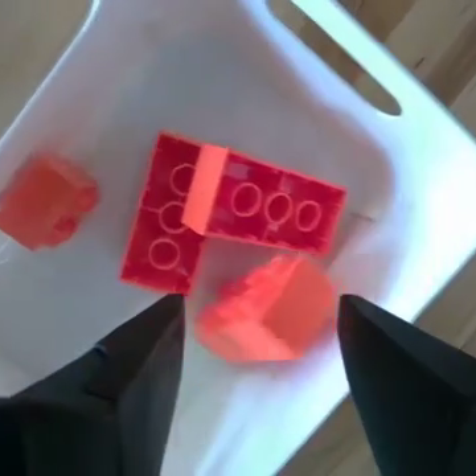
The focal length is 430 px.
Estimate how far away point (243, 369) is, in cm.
22.2
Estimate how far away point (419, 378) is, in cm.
7.1
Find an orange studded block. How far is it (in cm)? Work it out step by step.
Pixel: (50, 193)
Edge pixels: (14, 178), (77, 226)
Apparent span = √((77 − 14)² + (226 − 178)²) = 79 px
Real span ≈ 3.1 cm
Depth = focal length × real span / apparent span = 430 × 3.1 / 79 = 16.9 cm
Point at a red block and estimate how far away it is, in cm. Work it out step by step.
Pixel: (165, 245)
Edge pixels: (153, 288), (192, 142)
Apparent span = √((192 − 153)² + (288 − 142)²) = 151 px
Real span ≈ 6.4 cm
Depth = focal length × real span / apparent span = 430 × 6.4 / 151 = 18.2 cm
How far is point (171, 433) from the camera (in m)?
0.222
